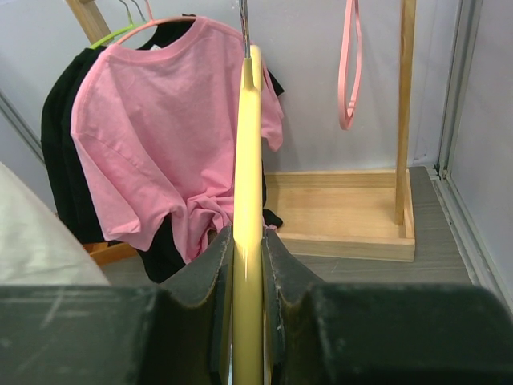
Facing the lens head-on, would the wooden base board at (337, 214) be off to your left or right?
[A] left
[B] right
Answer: [A] left
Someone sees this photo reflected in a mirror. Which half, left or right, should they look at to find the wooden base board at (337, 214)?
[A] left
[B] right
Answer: [A] left
